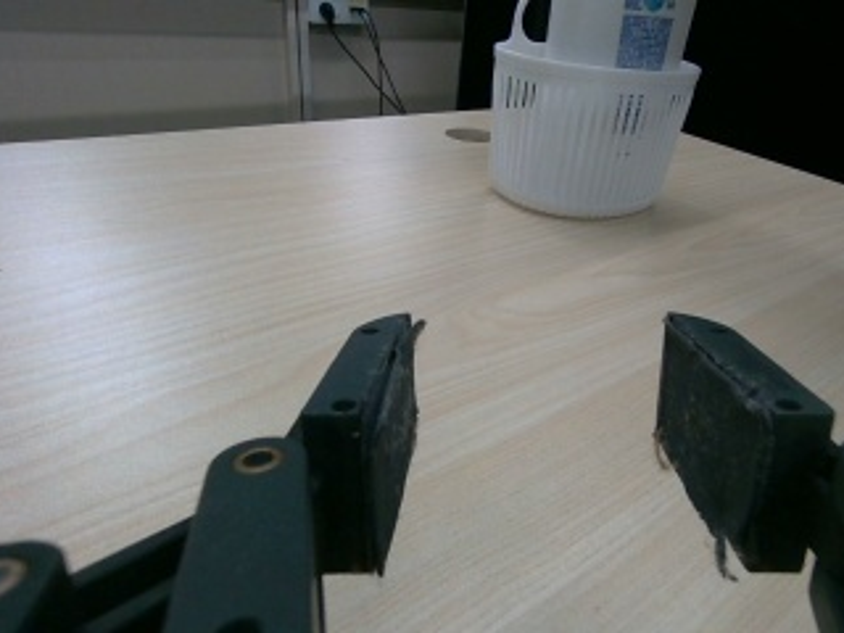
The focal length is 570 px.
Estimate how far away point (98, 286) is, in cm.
25.4
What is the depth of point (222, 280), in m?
0.270
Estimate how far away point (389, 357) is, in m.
0.087
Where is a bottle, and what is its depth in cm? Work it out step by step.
Pixel: (615, 32)
Edge pixels: (549, 35), (687, 35)
Size in pixels = 687 - 549 = 138 px
True size ≈ 8.5 cm
Distance from the camera = focal length × true size / size in pixels = 570 × 8.5 / 138 = 35.1 cm
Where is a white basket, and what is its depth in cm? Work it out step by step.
Pixel: (589, 120)
Edge pixels: (494, 92), (670, 155)
Size in pixels = √((670 - 494)² + (155 - 92)²) = 187 px
True size ≈ 12.2 cm
Distance from the camera = focal length × true size / size in pixels = 570 × 12.2 / 187 = 37.2 cm
